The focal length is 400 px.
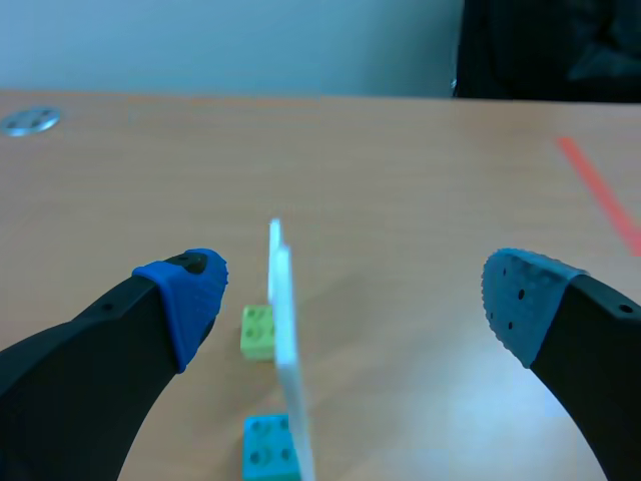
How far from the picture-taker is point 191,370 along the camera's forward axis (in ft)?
0.888

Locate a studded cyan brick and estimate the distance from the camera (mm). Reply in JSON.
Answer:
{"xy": [268, 453], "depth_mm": 216}

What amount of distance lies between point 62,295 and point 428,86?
0.820m

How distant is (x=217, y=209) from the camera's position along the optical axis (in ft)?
1.273

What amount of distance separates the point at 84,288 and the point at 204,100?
333mm

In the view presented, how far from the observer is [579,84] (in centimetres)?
63.5

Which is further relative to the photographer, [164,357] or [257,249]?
[257,249]

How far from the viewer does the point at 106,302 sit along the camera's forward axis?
3.16 inches

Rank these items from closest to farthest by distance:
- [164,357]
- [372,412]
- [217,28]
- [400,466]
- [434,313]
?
[164,357] → [400,466] → [372,412] → [434,313] → [217,28]

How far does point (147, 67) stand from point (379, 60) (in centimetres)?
45.4

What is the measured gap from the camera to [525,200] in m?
0.385

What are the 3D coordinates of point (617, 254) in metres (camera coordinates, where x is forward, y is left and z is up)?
(0.334, -0.252, -0.005)

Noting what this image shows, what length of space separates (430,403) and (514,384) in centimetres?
5.9

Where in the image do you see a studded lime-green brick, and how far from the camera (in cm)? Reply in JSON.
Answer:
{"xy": [258, 330], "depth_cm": 27.5}

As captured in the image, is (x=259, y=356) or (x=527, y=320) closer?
(x=527, y=320)

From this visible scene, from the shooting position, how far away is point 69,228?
14.69 inches

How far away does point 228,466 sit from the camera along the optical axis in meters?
0.228

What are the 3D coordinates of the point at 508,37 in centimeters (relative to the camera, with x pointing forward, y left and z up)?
(65.4, -30.9, 35.4)

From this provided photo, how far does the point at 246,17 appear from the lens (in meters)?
0.705
